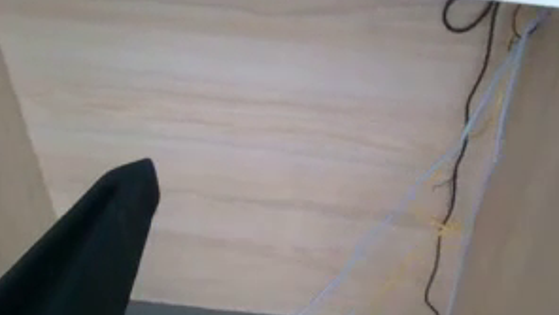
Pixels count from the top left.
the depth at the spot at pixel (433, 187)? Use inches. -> 39.8
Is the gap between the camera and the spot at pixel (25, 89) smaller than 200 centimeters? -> yes
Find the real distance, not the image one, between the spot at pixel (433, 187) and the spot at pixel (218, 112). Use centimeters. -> 36.1
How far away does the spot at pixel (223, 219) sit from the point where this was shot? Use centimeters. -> 114.0
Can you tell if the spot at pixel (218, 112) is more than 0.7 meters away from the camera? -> yes
